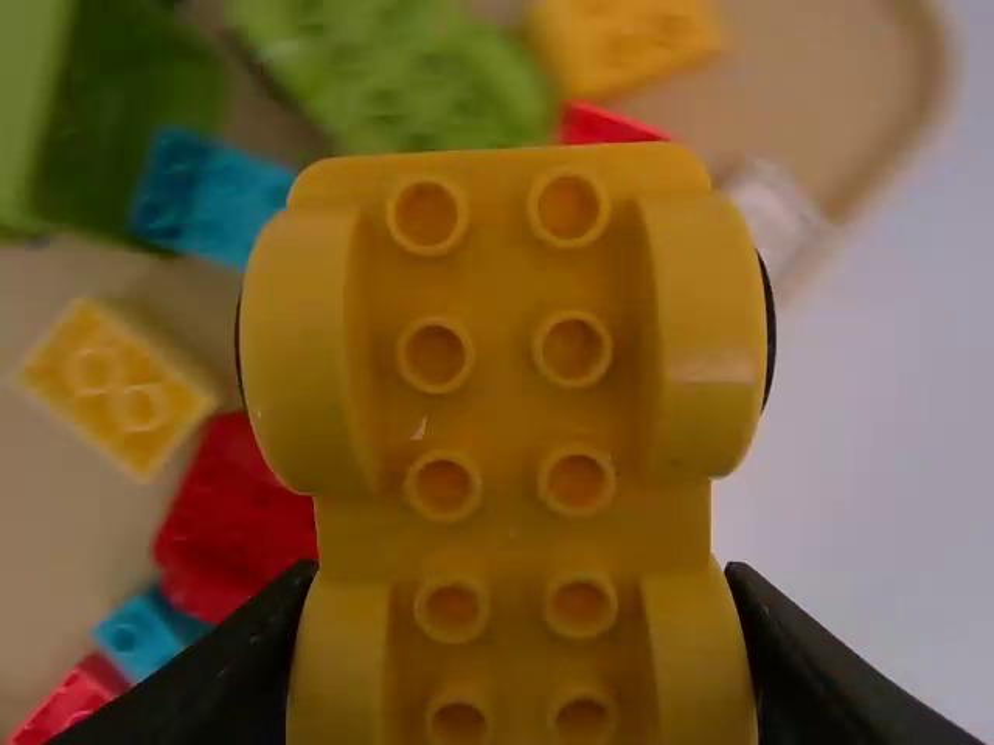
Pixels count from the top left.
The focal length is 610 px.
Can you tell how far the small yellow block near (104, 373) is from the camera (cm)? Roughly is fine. ~18 cm
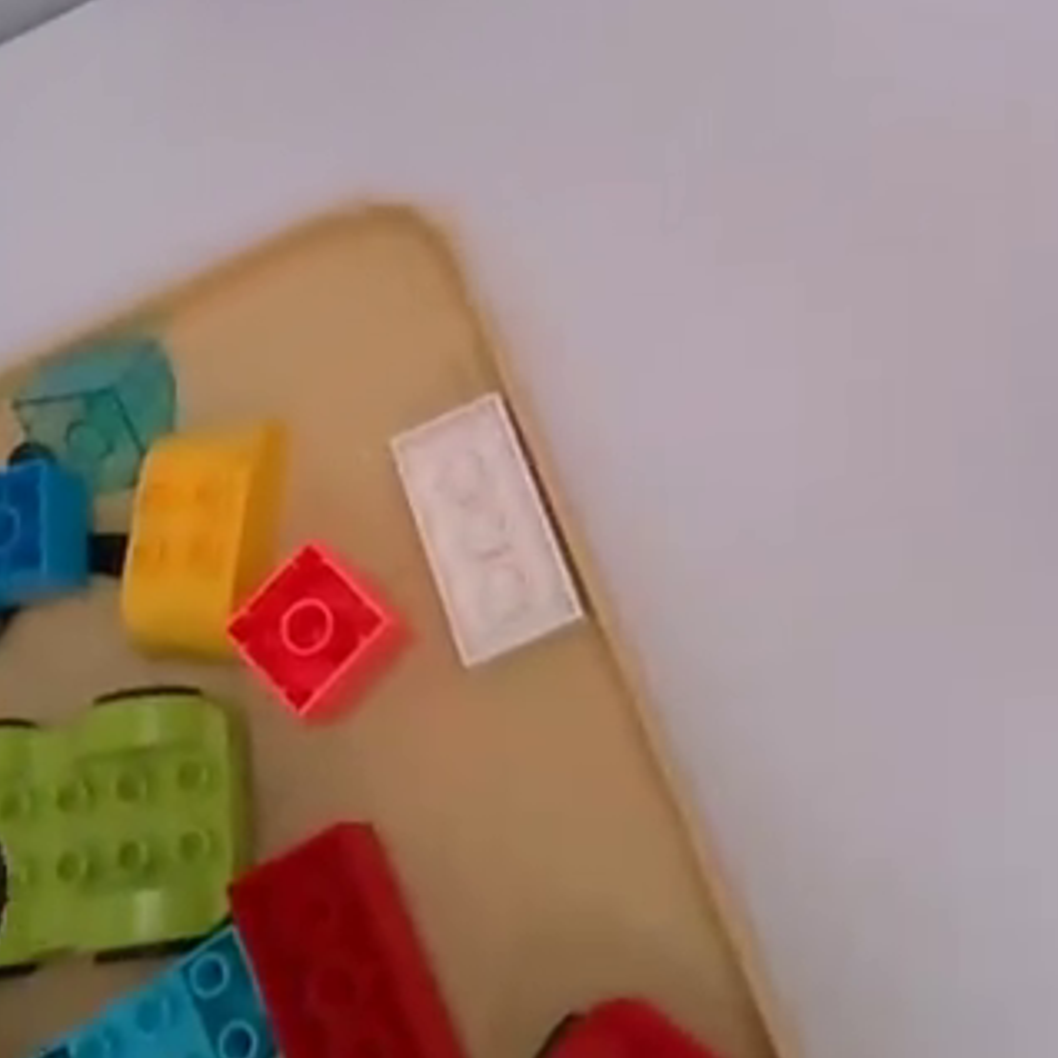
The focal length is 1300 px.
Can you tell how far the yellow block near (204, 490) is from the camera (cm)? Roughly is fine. ~34 cm
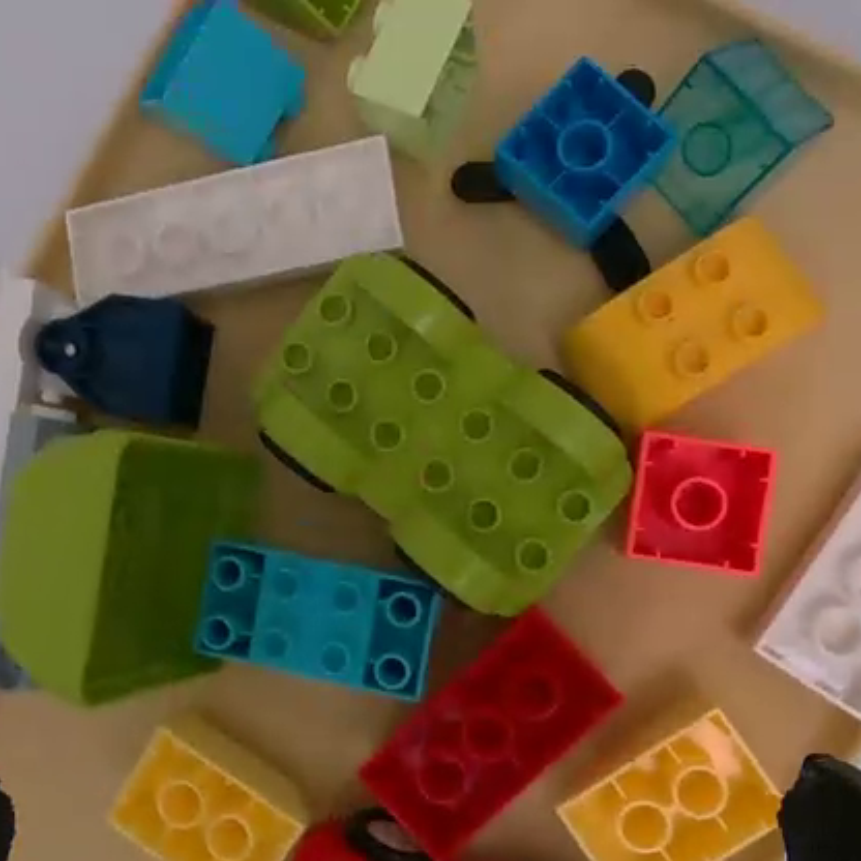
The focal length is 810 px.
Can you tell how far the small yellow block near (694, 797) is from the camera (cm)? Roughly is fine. ~20 cm
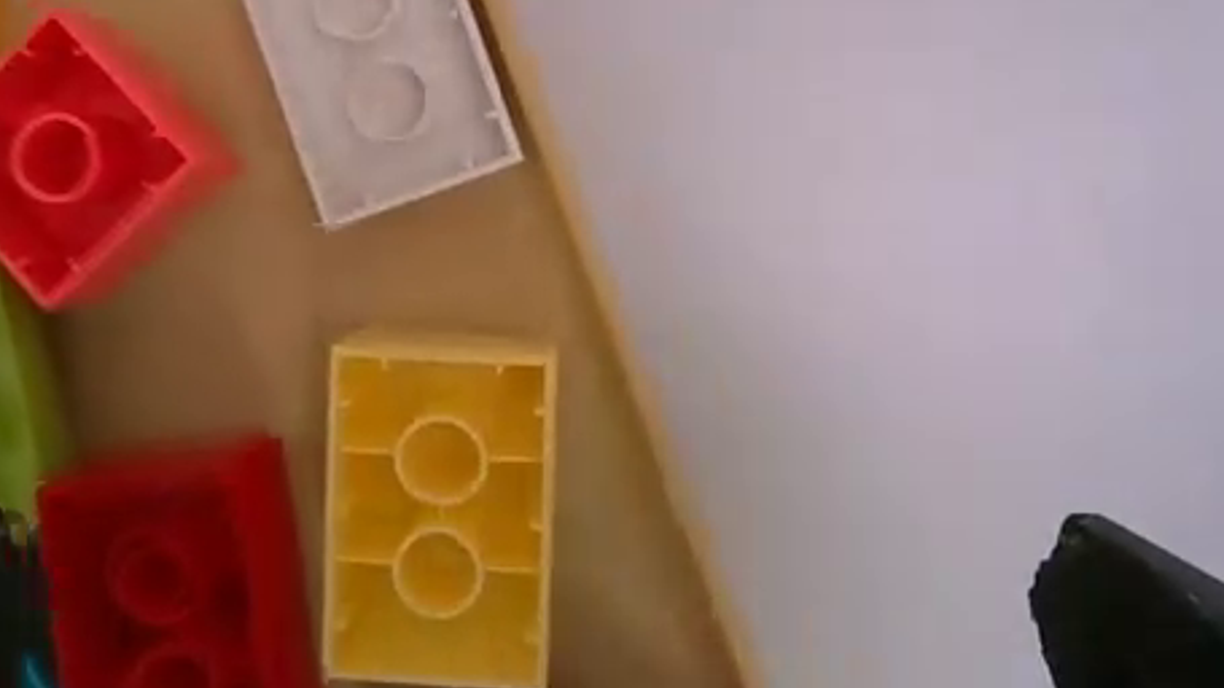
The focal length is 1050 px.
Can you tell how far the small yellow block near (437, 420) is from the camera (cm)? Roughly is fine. ~15 cm
